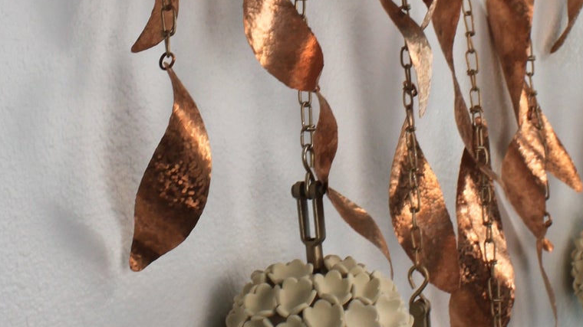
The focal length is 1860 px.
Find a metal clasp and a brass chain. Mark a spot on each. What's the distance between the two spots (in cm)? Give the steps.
Metal clasp: at (311, 218), depth ~ 92.4 cm
Brass chain: at (465, 7), depth ~ 106.0 cm
Offset in the image plane ~ 13.3 cm
Depth offset = 106.0 - 92.4 = 13.6 cm
Total distance = sqrt(offset in the image plane**2 + depth offset**2) = sqrt(13.3**2 + 13.6**2) = 19.0 cm
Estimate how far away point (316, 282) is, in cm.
87.3
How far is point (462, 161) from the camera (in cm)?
101.6
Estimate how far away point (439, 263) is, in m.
0.980
